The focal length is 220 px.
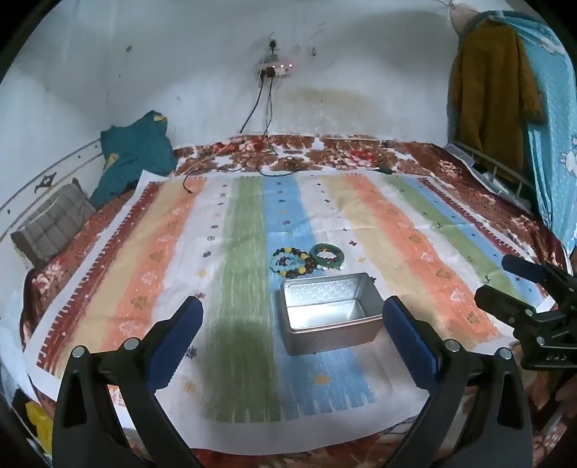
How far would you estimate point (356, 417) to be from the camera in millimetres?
195

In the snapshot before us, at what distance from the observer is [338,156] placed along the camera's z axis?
999 millimetres

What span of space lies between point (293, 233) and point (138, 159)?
2.573 feet

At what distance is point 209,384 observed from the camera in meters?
0.238

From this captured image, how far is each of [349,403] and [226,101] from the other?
4.073ft

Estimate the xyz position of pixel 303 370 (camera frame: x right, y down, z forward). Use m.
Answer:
(0.015, 0.183, 0.266)

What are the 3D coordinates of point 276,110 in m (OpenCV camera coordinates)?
(-0.085, -0.662, 1.014)

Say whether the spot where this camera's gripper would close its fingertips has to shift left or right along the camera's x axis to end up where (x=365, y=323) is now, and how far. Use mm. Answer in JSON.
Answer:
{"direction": "right", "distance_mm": 99}

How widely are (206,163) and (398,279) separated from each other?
901 mm

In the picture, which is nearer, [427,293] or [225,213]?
[427,293]

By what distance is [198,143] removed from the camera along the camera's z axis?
105.8 centimetres

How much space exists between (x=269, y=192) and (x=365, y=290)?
1.583ft

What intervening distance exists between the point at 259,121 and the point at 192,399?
116.9cm

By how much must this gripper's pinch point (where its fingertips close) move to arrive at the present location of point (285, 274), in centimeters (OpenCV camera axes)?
(-1.3, 3.8, 30.1)

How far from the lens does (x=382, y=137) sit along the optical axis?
1143 mm

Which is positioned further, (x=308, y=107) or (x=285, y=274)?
(x=308, y=107)

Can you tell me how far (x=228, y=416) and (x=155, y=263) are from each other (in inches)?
14.44

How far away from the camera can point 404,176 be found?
0.913 meters

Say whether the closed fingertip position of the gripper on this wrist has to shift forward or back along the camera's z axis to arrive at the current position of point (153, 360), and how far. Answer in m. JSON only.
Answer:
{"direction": "back", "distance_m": 0.072}

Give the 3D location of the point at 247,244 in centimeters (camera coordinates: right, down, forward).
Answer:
(-10.3, 1.6, 49.9)

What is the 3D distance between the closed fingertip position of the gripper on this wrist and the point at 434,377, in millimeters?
93

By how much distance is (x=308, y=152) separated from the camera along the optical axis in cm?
101.7

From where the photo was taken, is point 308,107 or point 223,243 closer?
point 223,243

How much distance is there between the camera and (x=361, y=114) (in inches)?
41.68

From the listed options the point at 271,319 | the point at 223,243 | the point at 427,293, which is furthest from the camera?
the point at 223,243

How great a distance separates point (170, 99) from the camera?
0.883 meters

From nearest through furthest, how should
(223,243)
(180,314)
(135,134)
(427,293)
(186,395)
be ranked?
(180,314) → (186,395) → (427,293) → (223,243) → (135,134)
